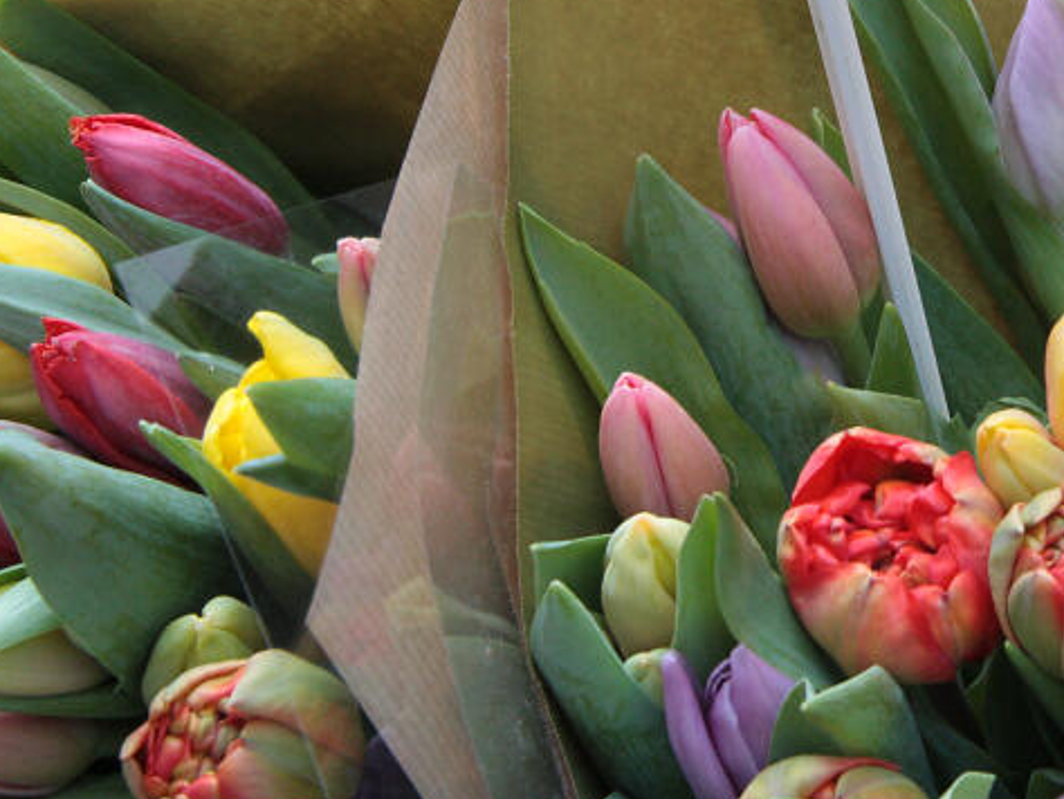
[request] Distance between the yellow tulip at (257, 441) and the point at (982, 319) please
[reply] 14.6 centimetres
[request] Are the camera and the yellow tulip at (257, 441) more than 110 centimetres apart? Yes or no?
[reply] no
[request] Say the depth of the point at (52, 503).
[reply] 61.4 centimetres
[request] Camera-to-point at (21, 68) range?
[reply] 70.6 centimetres
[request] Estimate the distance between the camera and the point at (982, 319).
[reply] 67.2 centimetres
